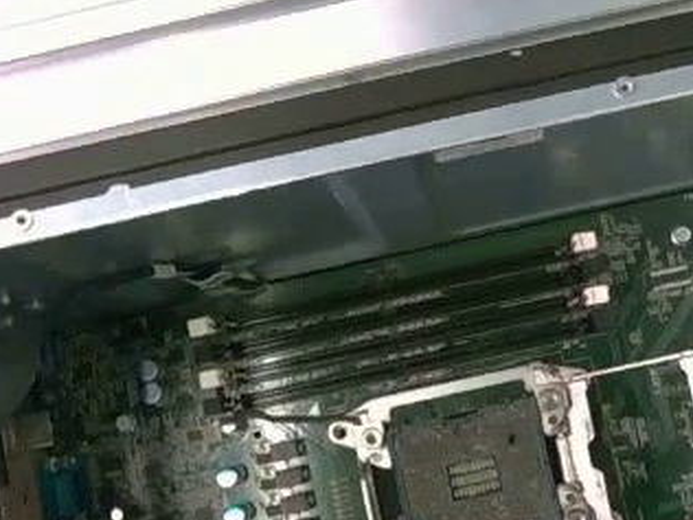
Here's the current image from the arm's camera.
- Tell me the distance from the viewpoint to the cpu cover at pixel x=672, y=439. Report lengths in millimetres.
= 315
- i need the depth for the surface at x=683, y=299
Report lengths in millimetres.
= 323
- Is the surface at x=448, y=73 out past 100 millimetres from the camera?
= yes
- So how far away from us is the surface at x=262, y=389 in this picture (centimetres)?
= 34.3
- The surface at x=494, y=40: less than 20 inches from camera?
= yes
